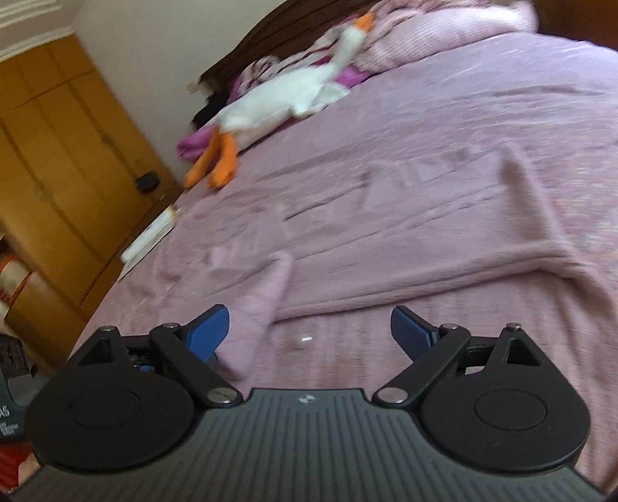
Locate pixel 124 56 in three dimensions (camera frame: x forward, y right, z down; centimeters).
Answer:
(181.2, -164.8, -167.6)

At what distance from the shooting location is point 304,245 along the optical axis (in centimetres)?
31.3

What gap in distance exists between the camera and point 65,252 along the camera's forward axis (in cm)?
151.6

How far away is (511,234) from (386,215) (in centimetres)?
12.5

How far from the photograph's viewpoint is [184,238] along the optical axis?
25.72 inches

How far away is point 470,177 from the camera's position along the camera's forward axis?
0.242 meters

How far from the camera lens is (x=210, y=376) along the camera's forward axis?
63mm

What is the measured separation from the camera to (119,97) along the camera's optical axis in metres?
2.090

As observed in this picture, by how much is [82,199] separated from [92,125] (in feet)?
2.331

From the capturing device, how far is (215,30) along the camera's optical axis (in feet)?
5.469

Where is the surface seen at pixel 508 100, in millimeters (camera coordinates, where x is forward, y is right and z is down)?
(336, 321, -226)

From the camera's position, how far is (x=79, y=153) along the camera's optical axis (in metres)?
1.708

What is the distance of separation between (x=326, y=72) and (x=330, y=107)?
0.303 meters

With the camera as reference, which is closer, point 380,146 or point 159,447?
point 159,447

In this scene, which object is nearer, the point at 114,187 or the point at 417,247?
the point at 417,247

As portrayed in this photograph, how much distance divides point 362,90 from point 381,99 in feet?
0.749

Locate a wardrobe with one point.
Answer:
(58, 162)

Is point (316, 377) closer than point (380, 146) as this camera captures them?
Yes
